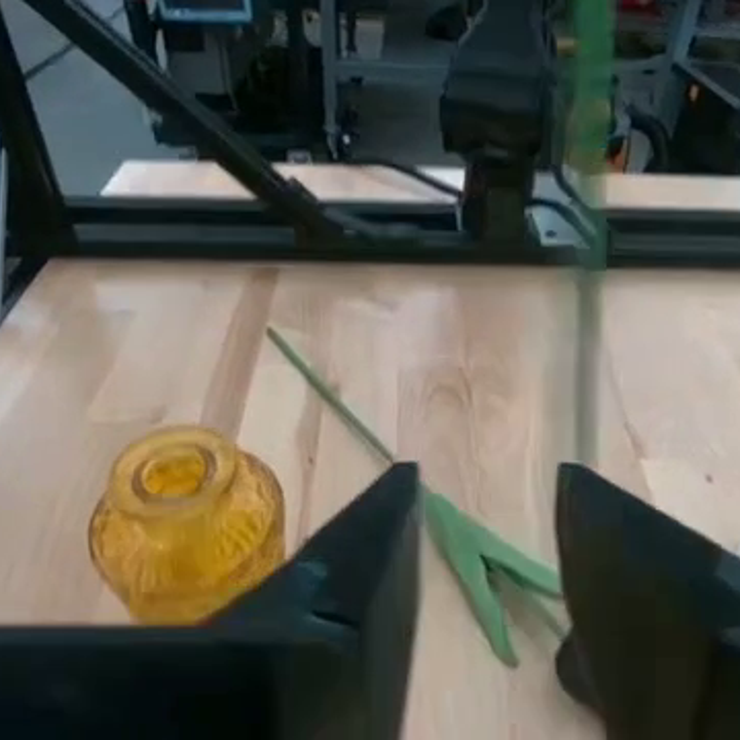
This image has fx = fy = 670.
- do i go right to grab the stem at [586, 309]? Write 1 for yes and 0 for no.
- 1
- Tell me the along-axis distance from the gripper's tips to the stem at [586, 309].
- 38.0 centimeters
